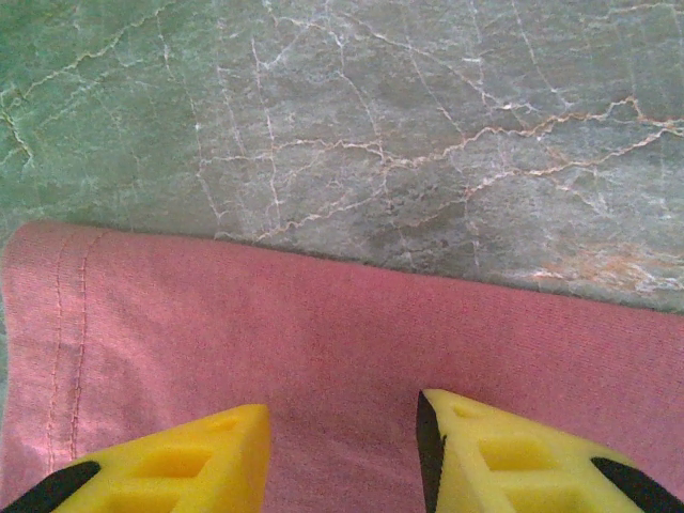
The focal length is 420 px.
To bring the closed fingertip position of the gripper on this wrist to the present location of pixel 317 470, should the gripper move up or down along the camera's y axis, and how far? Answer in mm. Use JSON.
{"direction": "down", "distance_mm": 20}

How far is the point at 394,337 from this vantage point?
0.328 ft

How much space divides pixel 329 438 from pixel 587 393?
6.2 centimetres

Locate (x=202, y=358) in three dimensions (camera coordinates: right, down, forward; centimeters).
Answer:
(-3.4, 2.6, 10.7)

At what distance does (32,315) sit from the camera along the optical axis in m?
0.10

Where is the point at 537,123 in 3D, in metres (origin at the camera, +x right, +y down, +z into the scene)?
(0.045, -0.030, 0.093)

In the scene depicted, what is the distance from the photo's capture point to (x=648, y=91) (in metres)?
0.09

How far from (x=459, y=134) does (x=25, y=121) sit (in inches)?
4.51

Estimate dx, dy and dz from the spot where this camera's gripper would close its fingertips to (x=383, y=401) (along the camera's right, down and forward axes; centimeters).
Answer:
(1.0, 0.1, 0.9)

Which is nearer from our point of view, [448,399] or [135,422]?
[448,399]

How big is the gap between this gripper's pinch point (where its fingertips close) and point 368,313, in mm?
23

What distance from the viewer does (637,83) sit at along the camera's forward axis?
0.294 ft

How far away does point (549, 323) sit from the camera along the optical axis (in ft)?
0.31

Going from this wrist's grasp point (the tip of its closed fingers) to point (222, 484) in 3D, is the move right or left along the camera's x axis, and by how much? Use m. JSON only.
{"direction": "left", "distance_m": 0.018}

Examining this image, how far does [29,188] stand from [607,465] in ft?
0.47

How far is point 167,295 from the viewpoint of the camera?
104mm

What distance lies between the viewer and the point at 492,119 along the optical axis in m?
0.10

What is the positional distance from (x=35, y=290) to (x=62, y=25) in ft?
0.23

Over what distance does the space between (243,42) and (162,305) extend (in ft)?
0.22

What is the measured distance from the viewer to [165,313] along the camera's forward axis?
0.343ft

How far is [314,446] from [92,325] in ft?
0.21

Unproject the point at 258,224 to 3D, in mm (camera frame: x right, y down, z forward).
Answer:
(-20, -8, 105)

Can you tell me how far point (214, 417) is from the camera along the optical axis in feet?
0.27

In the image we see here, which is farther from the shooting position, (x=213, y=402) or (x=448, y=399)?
(x=213, y=402)

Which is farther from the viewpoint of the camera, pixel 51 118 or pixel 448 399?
pixel 51 118
